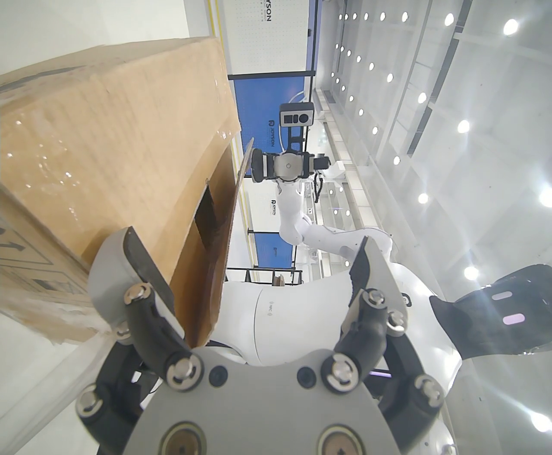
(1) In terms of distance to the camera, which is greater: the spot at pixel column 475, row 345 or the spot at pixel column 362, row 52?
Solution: spot at pixel column 362, row 52
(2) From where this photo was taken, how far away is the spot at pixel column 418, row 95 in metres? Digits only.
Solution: 4.36
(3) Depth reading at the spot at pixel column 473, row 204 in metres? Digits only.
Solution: 3.46
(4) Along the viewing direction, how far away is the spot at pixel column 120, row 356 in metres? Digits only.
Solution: 0.07
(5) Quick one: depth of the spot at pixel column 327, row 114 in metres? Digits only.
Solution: 6.63
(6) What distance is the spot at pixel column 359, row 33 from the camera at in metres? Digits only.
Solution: 5.46
